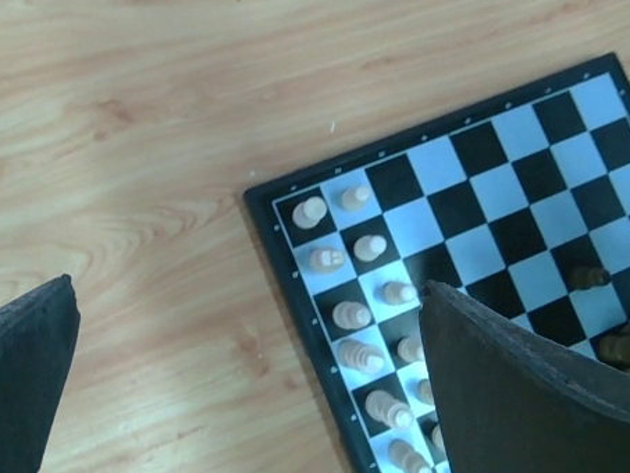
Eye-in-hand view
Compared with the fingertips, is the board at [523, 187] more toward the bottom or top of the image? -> The board at [523, 187] is nearer the top of the image than the fingertips.
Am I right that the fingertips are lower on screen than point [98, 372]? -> No.
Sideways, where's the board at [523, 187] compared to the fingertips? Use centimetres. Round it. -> The side offset from the fingertips to the board at [523, 187] works out to 18 cm right.
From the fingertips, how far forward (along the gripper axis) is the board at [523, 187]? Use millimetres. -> Along the tool axis, the board at [523, 187] sits beyond the tool tip by 191 mm.
